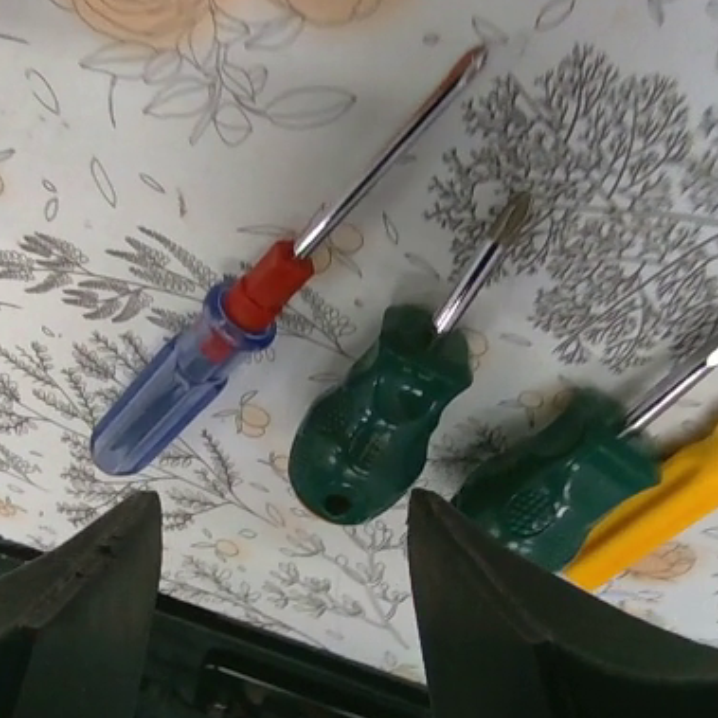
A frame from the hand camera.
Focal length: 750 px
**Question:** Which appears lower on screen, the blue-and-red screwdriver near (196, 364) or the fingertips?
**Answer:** The fingertips

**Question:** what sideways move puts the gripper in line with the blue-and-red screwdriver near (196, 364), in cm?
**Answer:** Left 2.4 cm

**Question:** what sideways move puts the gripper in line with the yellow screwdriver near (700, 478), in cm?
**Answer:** Right 10.1 cm

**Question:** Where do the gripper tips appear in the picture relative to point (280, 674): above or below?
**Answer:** Above

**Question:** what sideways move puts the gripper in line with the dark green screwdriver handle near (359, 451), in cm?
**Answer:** Right 1.8 cm

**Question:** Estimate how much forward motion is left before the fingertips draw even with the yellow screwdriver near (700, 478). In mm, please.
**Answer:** 23 mm

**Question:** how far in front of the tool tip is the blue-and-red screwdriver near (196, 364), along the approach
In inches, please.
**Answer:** 2.2 in

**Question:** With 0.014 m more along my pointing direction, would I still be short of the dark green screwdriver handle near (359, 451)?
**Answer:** Yes

